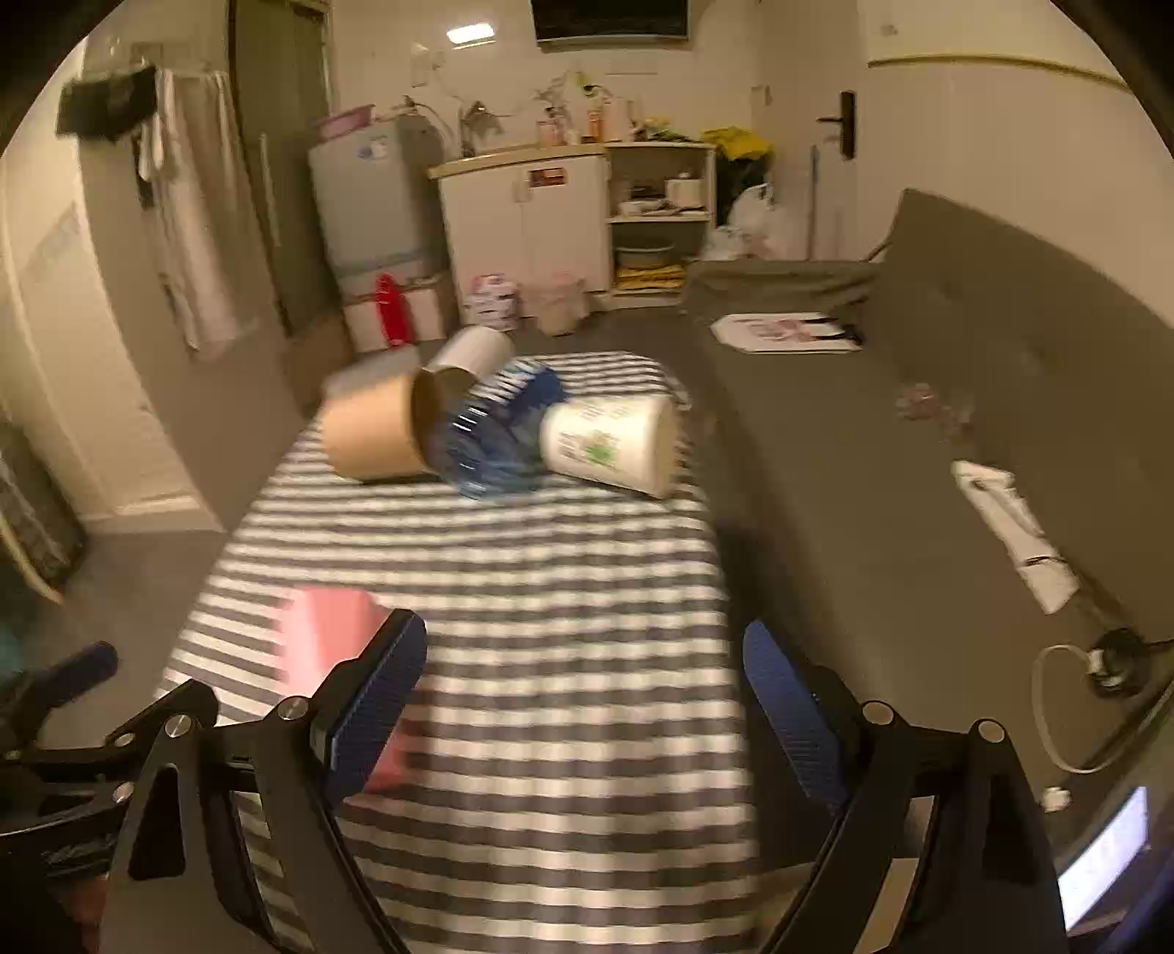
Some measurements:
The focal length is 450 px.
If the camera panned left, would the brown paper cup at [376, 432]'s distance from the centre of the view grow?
No.
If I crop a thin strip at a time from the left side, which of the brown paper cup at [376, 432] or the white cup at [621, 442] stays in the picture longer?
The white cup.
